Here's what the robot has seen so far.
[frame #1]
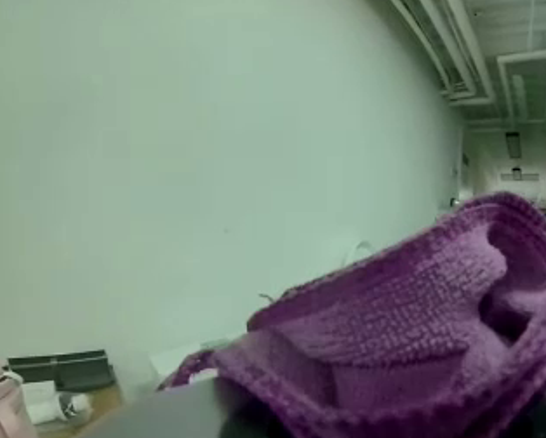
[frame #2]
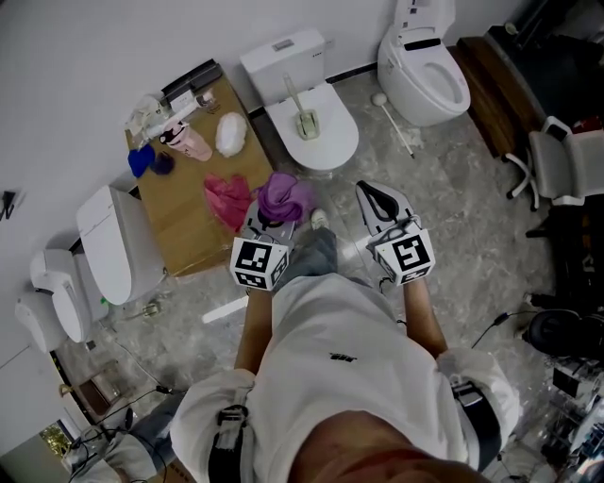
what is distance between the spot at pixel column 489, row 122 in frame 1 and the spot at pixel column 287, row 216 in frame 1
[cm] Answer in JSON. {"answer_cm": 339.9}
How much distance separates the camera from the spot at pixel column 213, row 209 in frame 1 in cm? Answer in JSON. {"answer_cm": 96.8}
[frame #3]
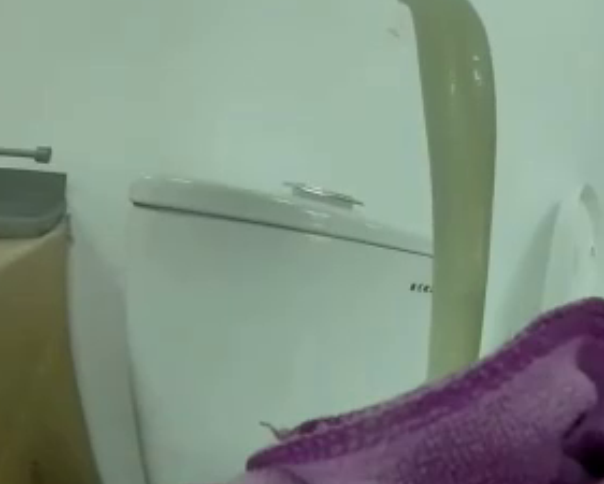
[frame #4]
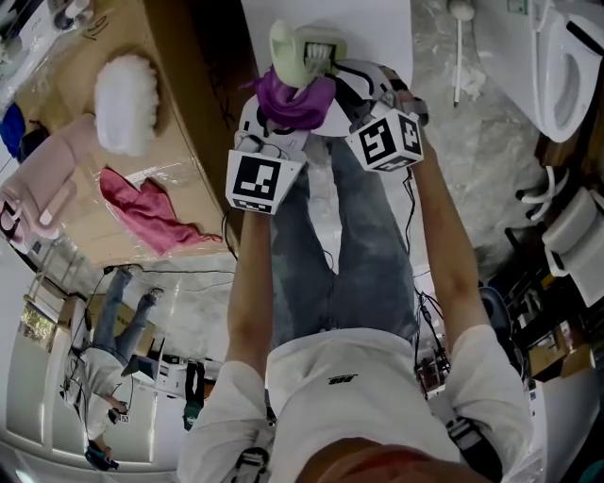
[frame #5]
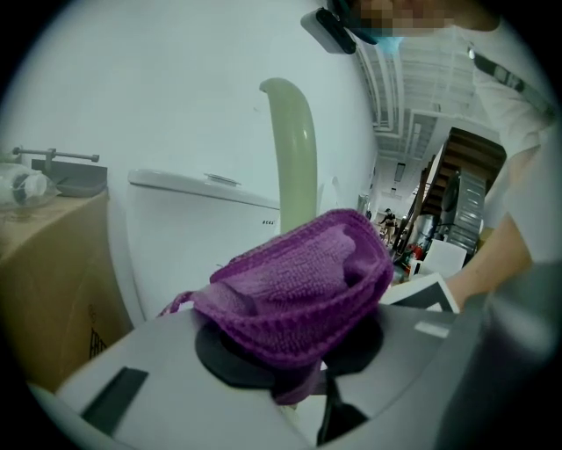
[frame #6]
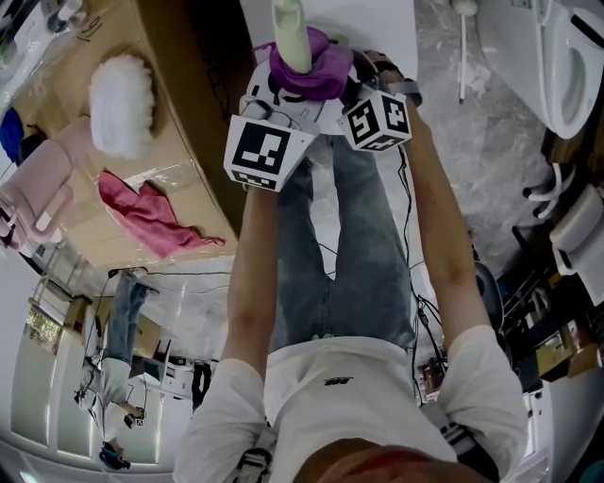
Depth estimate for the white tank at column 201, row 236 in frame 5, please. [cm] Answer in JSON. {"answer_cm": 24.7}
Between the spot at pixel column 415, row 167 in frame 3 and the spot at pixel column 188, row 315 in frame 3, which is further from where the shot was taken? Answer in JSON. {"answer": "spot at pixel column 415, row 167 in frame 3"}
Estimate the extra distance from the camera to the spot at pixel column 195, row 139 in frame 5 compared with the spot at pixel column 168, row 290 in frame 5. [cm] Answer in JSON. {"answer_cm": 11.2}
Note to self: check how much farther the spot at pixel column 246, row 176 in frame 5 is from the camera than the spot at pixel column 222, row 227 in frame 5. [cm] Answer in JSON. {"answer_cm": 23.6}
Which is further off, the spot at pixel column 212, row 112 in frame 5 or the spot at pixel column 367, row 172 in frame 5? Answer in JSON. {"answer": "spot at pixel column 367, row 172 in frame 5"}
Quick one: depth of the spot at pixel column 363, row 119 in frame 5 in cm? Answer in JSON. {"answer_cm": 139.1}
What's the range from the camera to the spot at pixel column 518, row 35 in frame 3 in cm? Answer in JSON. {"answer_cm": 64.5}
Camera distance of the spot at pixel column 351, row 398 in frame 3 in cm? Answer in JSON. {"answer_cm": 38.7}
